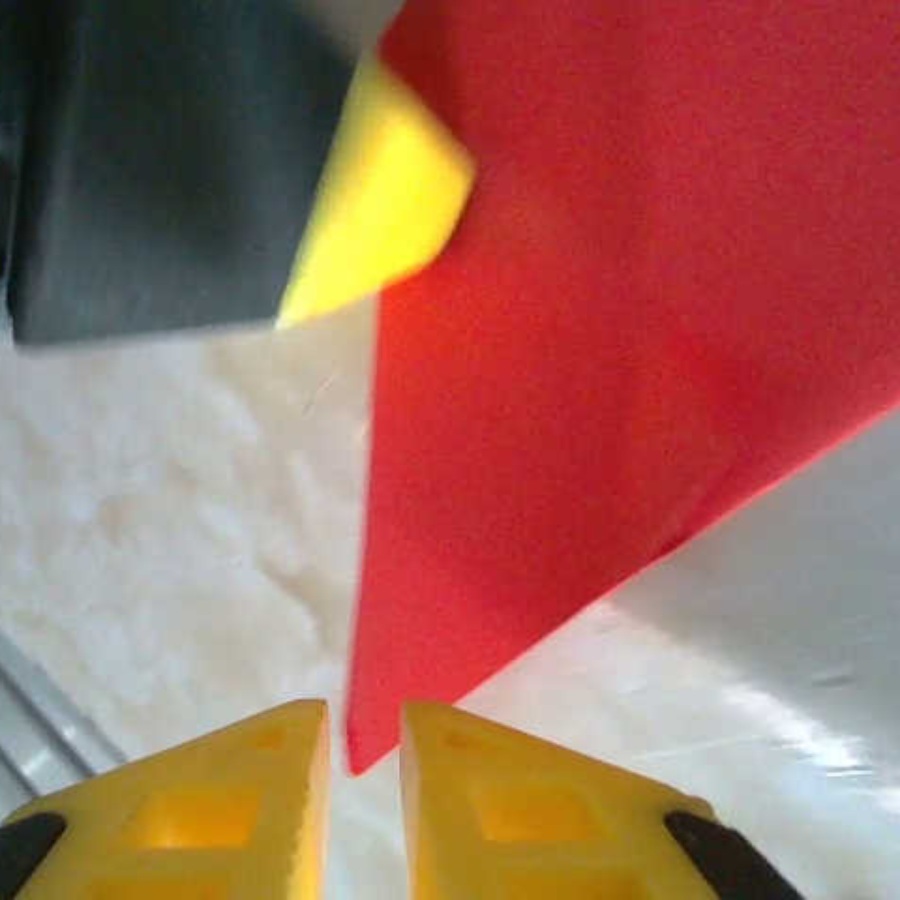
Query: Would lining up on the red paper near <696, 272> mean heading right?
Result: yes
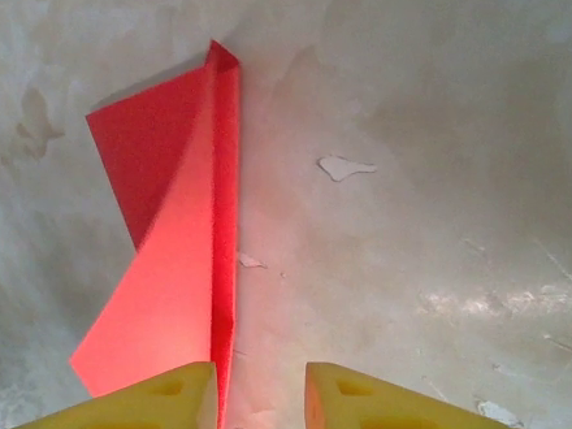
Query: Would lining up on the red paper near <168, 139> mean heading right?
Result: no
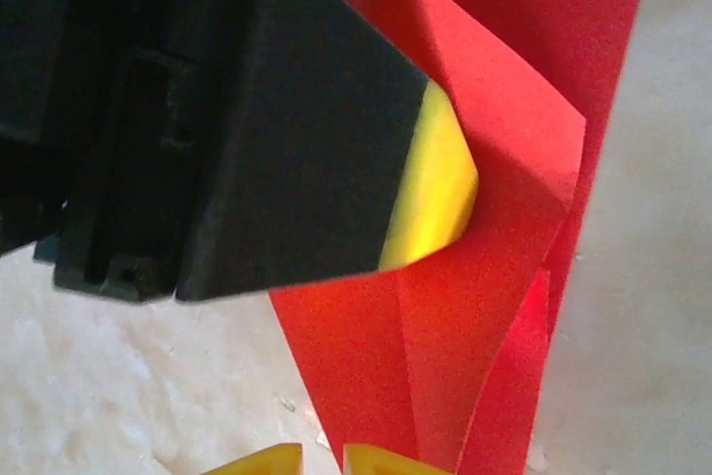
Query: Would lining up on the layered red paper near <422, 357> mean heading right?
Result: yes
